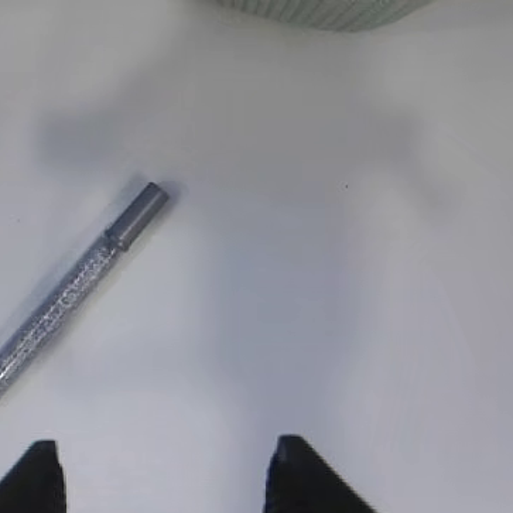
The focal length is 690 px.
I need the distance between the fingertips and the silver-blue glue stick seen at (69, 290). Tell me briefly. -> 200 millimetres in a straight line.
